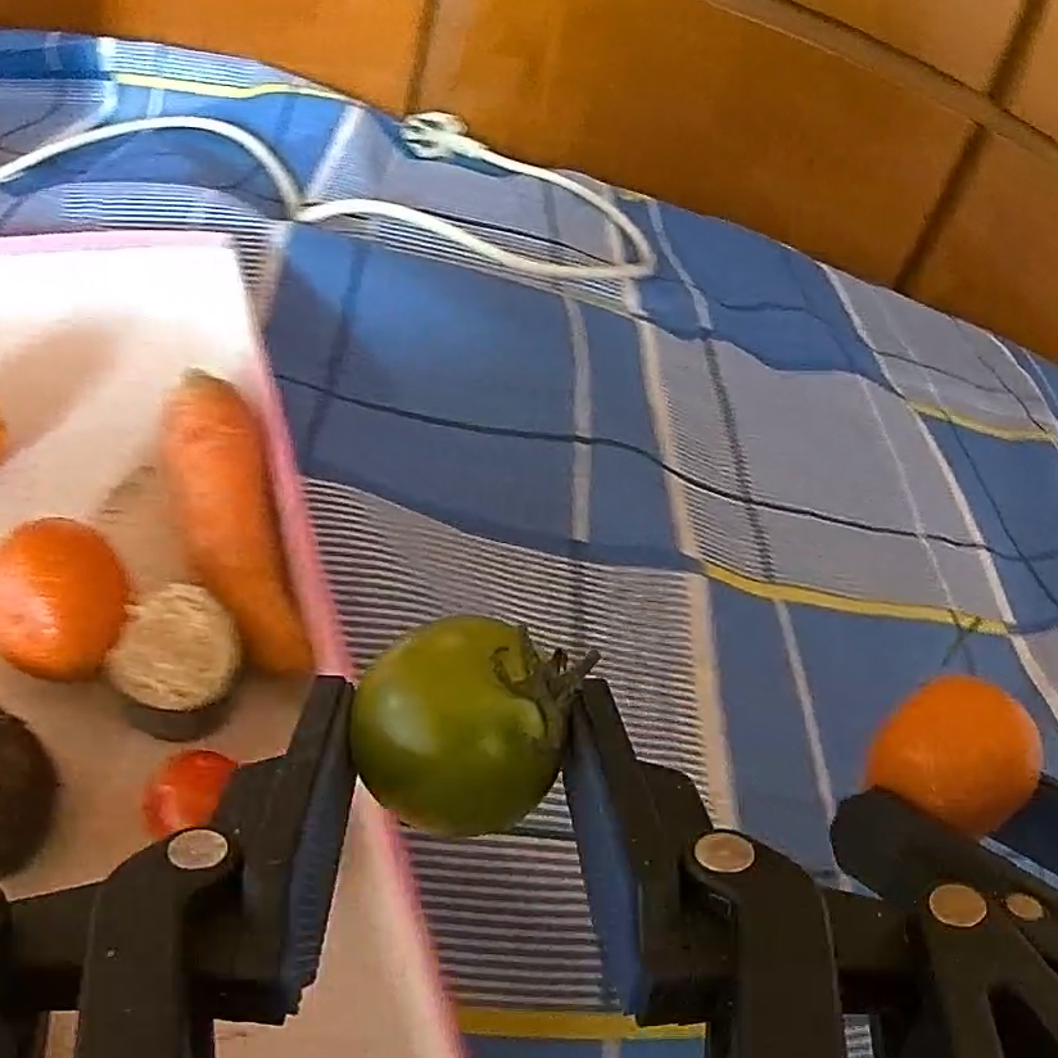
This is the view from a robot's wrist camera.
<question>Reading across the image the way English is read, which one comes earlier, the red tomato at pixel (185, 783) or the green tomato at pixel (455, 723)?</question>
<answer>the red tomato</answer>
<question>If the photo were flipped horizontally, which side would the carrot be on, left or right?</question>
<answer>right</answer>
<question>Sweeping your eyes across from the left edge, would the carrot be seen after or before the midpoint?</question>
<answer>before</answer>
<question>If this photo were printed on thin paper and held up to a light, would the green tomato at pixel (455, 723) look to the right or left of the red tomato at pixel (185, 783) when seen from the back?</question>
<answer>left</answer>
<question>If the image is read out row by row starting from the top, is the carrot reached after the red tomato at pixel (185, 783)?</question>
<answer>no</answer>
